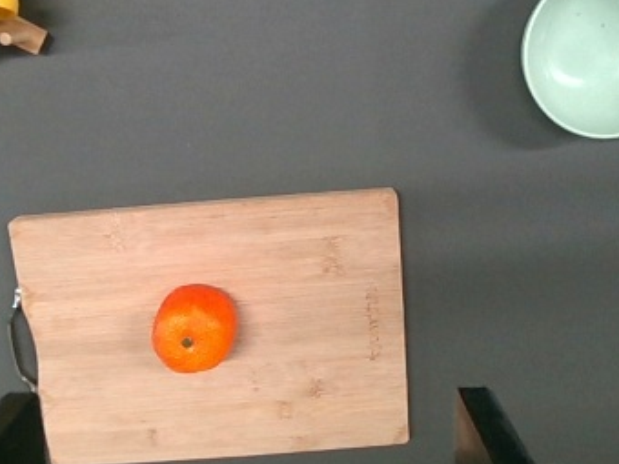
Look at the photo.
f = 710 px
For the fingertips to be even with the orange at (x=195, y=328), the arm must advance 0.389 m.
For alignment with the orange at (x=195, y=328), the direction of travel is left.
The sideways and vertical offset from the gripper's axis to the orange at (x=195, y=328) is 0.071 m to the left and 0.098 m down.
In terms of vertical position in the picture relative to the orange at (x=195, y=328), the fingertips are further down.
